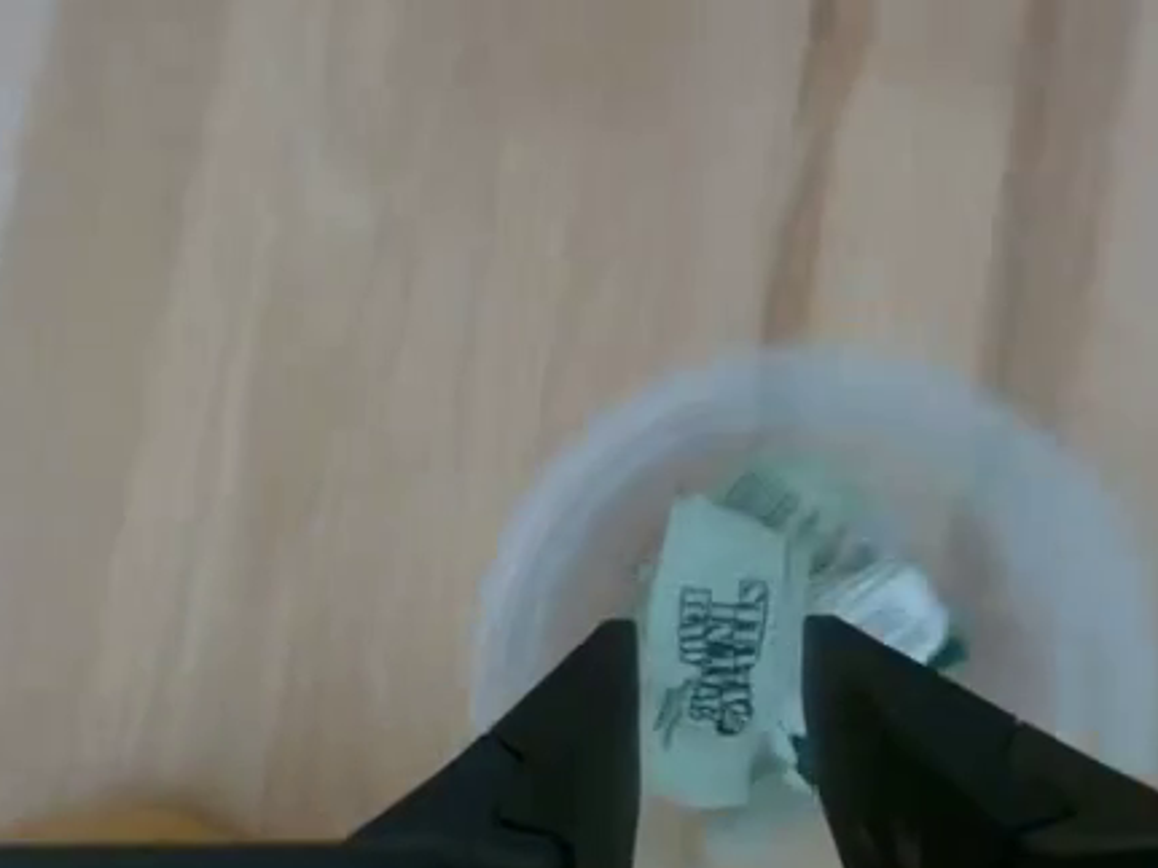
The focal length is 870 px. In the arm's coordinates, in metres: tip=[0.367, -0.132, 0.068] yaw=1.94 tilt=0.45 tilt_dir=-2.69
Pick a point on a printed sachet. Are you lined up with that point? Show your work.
Printed sachet: pixel (710, 673)
Where the gripper would land: (701, 625)
Gap right in the image: about 0.002 m
Gap up in the image: about -0.008 m
Image right, in the arm's axes = (cos(yaw), sin(yaw)) = (cos(1.94), sin(1.94)) = (-0.361, 0.933)
Image up, in the arm's axes = (-sin(yaw), cos(yaw)) = (-0.933, -0.361)
Move = gap right * image right + gap up * image up = 0.002 * (-0.361, 0.933) + (-0.008) * (-0.933, -0.361) = (0.007, 0.005) m
Target = tip + move = (0.367, -0.132) + (0.007, 0.005) = (0.374, -0.127) m
Distance to move = sqrt(0.007^2 + 0.005^2) = 0.009 m
Lined up (within 0.02 m)? 0.009 < 0.02, so yes
